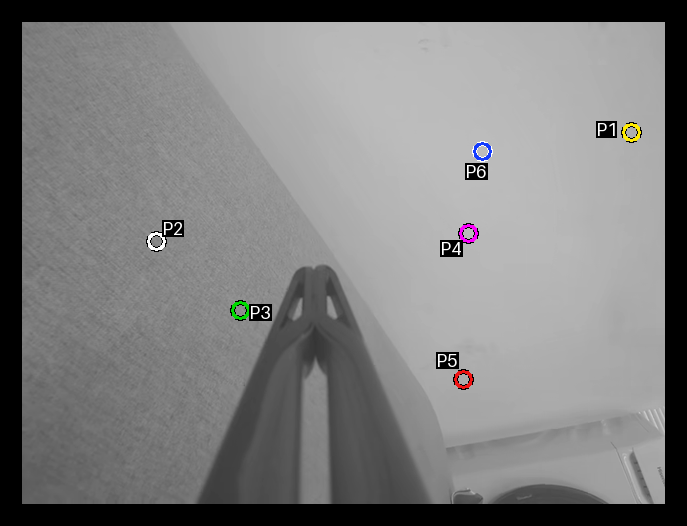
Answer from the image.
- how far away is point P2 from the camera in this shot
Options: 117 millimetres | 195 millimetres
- 195 millimetres
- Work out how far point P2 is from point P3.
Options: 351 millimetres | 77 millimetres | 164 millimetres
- 77 millimetres
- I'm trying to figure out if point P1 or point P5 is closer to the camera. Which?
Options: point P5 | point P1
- point P1
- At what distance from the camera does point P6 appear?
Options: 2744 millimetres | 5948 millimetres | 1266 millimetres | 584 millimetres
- 584 millimetres
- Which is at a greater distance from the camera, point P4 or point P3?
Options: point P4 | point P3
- point P4
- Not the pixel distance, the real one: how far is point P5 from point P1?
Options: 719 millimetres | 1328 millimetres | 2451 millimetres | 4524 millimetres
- 719 millimetres
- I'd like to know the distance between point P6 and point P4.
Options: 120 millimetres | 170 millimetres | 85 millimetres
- 170 millimetres
